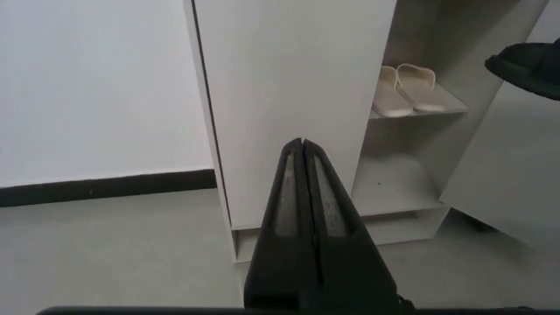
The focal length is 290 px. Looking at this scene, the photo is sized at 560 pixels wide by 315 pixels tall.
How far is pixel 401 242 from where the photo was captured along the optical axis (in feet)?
2.627

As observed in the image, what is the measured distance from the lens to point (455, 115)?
65.6 cm

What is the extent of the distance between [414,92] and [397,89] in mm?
35

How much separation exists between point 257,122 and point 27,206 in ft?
2.692

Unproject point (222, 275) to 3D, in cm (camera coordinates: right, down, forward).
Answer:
(-14.4, 28.6, 72.0)

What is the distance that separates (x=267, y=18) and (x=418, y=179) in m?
0.604

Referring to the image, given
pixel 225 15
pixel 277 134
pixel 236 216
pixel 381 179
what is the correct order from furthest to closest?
pixel 381 179 > pixel 236 216 > pixel 277 134 > pixel 225 15

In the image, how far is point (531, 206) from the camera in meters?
0.591

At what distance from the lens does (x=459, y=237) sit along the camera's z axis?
2.710 ft

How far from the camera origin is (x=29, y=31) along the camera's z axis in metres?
0.584

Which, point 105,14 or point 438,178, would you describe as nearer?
point 105,14

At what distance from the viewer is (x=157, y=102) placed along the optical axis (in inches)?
28.57

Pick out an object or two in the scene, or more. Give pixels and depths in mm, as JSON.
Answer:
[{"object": "bottom shelf", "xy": [395, 189], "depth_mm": 748}]

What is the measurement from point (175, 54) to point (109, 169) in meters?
0.405

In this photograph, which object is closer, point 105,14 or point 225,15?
point 225,15

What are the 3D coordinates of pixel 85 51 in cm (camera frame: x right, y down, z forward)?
(-42.9, -24.4, 62.3)

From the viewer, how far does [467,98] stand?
61.4 centimetres

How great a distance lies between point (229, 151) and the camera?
52.6 cm
